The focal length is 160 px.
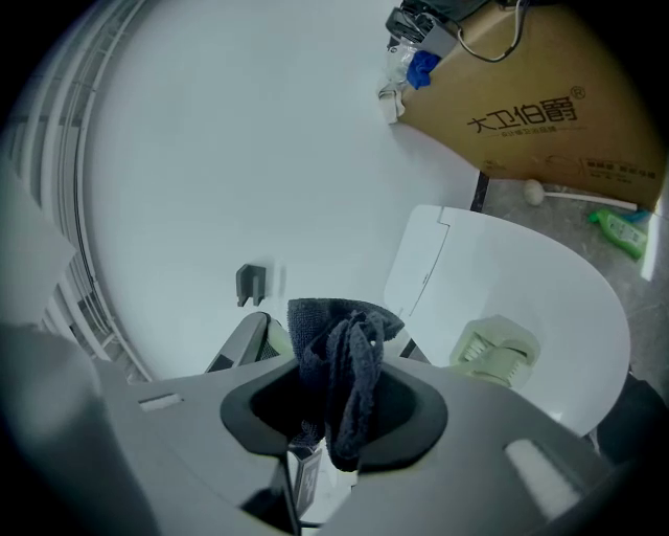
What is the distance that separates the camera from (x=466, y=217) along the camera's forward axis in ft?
1.04

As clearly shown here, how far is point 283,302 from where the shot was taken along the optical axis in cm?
74.9

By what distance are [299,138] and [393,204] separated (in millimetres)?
453

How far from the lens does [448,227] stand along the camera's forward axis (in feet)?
1.22

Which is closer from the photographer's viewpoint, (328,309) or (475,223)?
(328,309)

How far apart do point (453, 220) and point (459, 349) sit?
12.98 inches

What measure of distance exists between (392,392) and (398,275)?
0.56 meters

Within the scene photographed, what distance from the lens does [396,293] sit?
578 mm

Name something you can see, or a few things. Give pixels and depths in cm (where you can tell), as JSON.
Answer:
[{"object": "bunched dark grey cloth", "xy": [339, 360], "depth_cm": 7.8}, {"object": "white lid", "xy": [545, 293]}]

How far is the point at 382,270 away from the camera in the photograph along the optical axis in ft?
2.41

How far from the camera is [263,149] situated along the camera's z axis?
1.536 ft

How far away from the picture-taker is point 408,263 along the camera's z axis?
532 mm

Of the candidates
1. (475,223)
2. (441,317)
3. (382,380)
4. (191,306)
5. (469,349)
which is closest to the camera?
(382,380)

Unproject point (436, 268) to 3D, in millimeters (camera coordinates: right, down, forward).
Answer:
(292, -13, 408)

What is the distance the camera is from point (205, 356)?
0.86 meters

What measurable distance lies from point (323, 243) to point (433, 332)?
509 mm

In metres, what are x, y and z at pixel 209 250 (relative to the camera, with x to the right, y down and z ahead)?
(-0.567, -0.100, 0.598)

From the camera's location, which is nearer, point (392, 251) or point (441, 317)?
point (441, 317)
